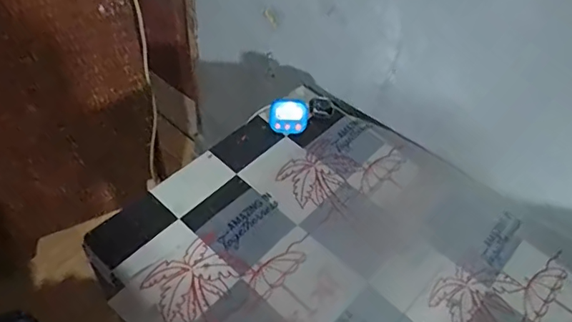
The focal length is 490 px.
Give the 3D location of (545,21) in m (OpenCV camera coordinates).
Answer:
(0.399, -0.215, 0.754)

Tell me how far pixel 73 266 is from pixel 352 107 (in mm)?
1110

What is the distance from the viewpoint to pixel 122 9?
113.6 cm

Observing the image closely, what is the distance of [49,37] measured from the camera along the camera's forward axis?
3.560 ft

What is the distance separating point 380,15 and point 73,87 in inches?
30.40

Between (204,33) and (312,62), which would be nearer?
(312,62)

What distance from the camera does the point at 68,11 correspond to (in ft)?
3.505

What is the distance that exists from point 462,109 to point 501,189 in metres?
0.159

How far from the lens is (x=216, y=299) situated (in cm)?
70.5

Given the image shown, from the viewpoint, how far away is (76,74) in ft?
3.891

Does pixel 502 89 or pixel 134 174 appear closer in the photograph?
pixel 502 89

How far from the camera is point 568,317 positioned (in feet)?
2.414

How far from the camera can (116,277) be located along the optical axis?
70.2 cm

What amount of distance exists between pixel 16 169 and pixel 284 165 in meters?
0.791

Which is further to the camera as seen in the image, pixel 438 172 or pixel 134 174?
pixel 134 174

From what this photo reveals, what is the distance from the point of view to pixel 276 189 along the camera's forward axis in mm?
835

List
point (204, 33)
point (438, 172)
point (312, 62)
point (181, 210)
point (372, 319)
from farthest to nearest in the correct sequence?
point (204, 33) > point (312, 62) > point (438, 172) > point (181, 210) > point (372, 319)

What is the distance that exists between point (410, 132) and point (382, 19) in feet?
0.761

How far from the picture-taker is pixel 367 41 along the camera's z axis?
3.020ft

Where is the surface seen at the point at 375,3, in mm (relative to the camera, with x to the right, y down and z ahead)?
(157, -278, 862)

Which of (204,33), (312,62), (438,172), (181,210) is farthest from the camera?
(204,33)

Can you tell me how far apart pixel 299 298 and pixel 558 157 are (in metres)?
0.474

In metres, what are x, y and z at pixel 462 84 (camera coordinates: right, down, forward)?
(0.309, -0.134, 0.855)
